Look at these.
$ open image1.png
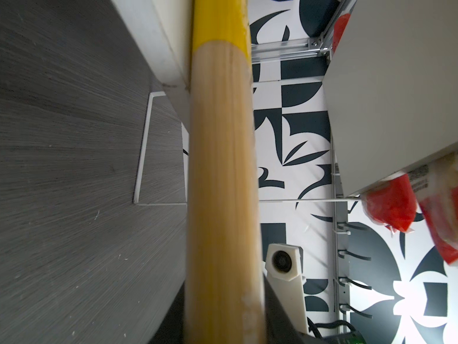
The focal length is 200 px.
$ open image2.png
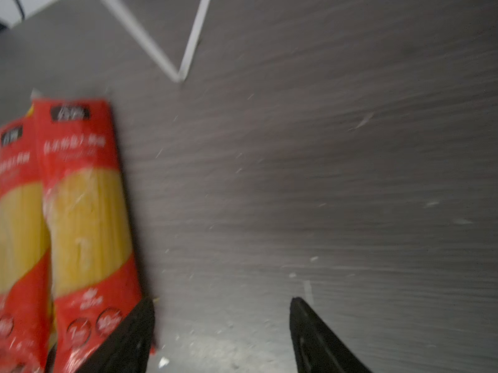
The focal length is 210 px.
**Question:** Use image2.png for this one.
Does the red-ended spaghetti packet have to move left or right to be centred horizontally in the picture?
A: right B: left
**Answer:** A

